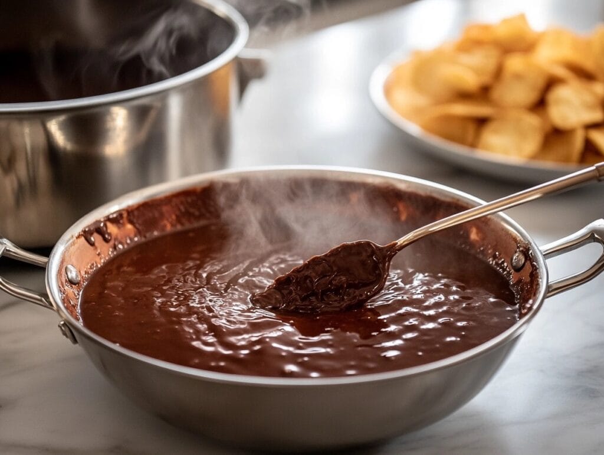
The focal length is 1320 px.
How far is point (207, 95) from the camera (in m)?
0.83
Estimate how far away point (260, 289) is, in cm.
72.6
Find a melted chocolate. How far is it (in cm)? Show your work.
Pixel: (259, 249)
Endpoints: (87, 280), (525, 285)
Apparent size = sqrt((525 - 87)**2 + (285 - 280)**2) = 438 px
Actual size ~ 23.9 cm
Depth = focal length * actual size / apparent size = 1320 * 23.9 / 438 = 72.0 cm
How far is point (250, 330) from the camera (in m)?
0.68
